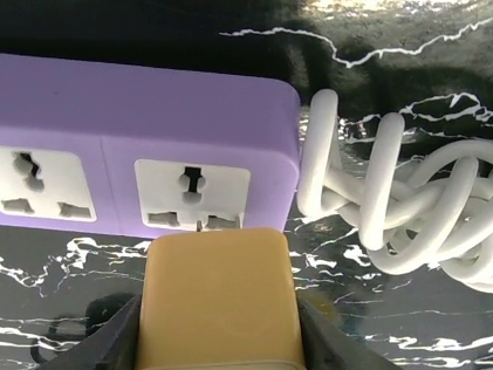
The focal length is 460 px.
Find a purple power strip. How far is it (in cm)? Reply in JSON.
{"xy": [72, 139], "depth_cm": 13.2}
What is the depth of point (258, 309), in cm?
11.9
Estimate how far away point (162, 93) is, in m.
0.138
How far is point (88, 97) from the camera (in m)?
0.135
